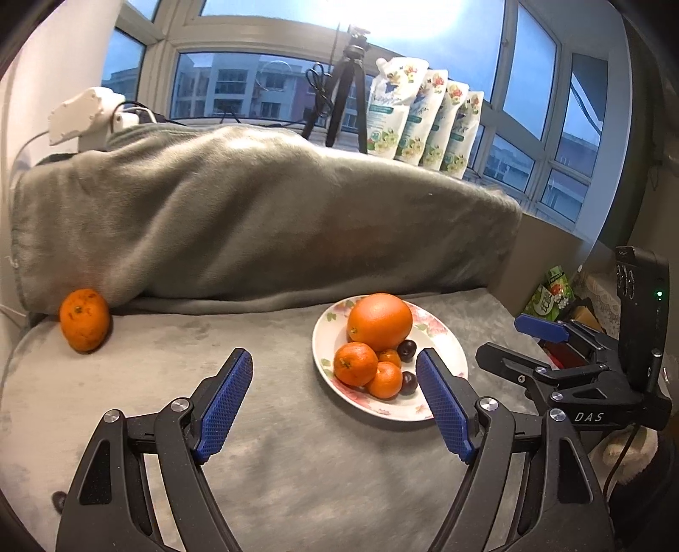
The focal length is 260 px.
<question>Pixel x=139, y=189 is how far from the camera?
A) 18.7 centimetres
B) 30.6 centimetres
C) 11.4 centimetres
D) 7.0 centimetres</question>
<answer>A</answer>
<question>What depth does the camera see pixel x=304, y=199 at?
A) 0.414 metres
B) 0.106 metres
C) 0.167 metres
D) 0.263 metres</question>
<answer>D</answer>
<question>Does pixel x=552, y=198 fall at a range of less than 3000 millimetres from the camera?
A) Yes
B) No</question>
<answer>A</answer>
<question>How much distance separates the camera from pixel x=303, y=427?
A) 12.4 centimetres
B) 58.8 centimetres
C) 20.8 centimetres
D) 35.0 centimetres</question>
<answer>C</answer>
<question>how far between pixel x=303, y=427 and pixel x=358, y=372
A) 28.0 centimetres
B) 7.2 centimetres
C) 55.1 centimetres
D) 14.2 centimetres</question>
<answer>B</answer>
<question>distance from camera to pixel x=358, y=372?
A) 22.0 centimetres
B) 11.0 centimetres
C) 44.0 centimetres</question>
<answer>A</answer>
